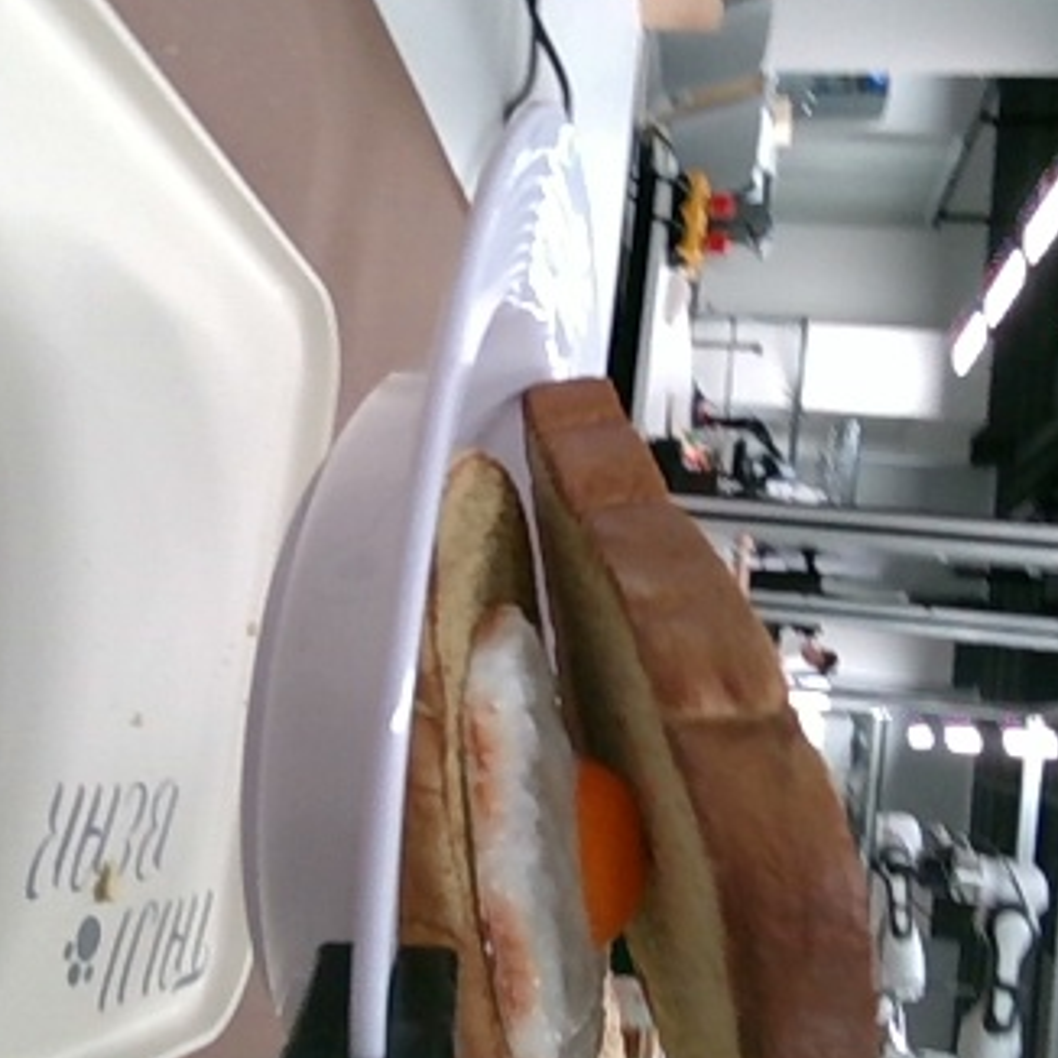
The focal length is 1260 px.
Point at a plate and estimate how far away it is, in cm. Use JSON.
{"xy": [332, 696], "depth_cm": 16.5}
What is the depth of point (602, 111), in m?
1.268
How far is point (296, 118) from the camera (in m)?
0.449
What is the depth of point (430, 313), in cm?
65.5
